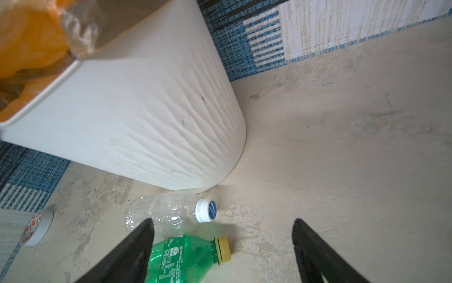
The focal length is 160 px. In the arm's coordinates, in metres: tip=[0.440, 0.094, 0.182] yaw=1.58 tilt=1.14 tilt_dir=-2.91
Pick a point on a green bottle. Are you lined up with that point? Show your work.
Green bottle: at (184, 256)
Spot straight below the gripper: (274, 247)
Error right in the picture: about -0.108 m
Error up in the picture: about -0.009 m
Picture right, in the arm's axes = (cos(yaw), sin(yaw)) = (cos(1.58), sin(1.58)) = (-0.009, 1.000)
Picture up, in the arm's axes = (-sin(yaw), cos(yaw)) = (-1.000, -0.009)
Move = error right * picture right + error up * picture up = -0.108 * (-0.009, 1.000) + (-0.009) * (-1.000, -0.009) = (0.010, -0.108) m
New position = tip + move = (0.440, 0.094) + (0.010, -0.108) = (0.450, -0.014) m
Length of the move = sqrt(0.010^2 + (-0.108)^2) = 0.108 m
Lined up (within 0.02 m)? 0.108 >= 0.02, so no
